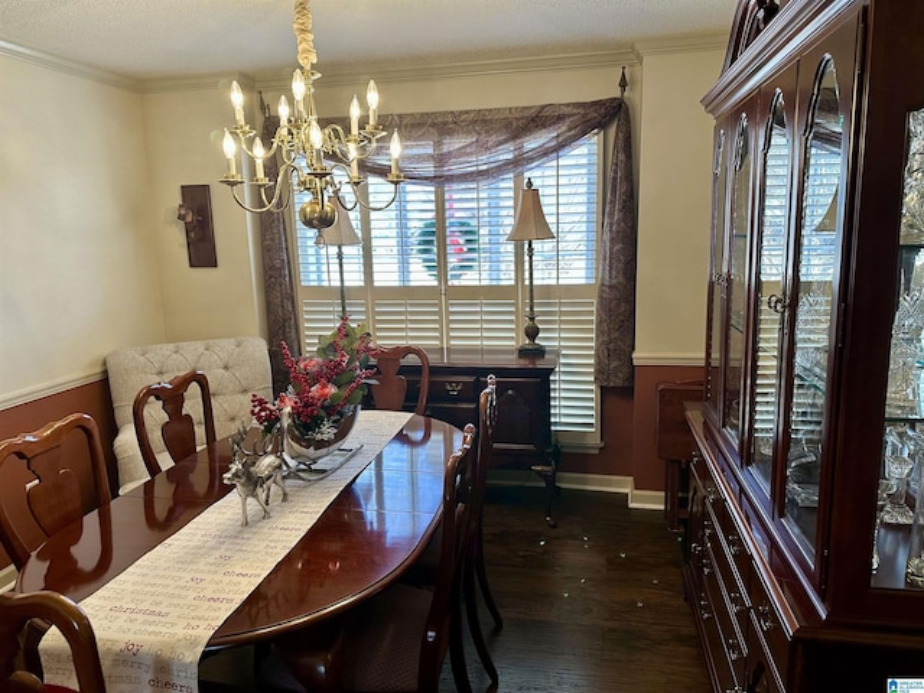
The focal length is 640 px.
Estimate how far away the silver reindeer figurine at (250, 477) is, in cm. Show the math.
Edges: (234, 435), (269, 516)
Real span: about 24.4 cm
Span in pixels = sqrt((269 - 234)^2 + (516 - 435)^2) = 88 px
Distance from the camera = focal length * real span / span in pixels = 640 * 24.4 / 88 = 177.5 cm
